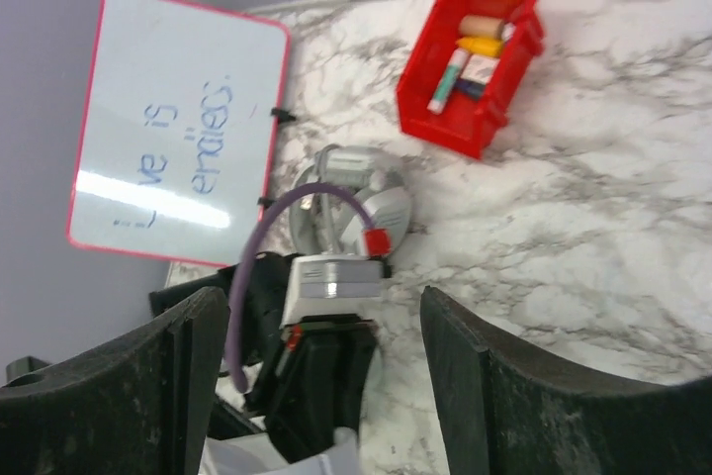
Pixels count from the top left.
<question>To come in line with the gripper, should the grey-white headphones be moved right or left in this photo?</question>
<answer>left</answer>
<question>How should the gripper move sideways to get away from the red bin at (450, 133): to the left or to the right?</question>
<answer>left</answer>
<question>Quick check: if the gripper pushes 81 cm straight ahead, do the fingertips stop short of the red bin at (450, 133)?</question>
<answer>nope</answer>
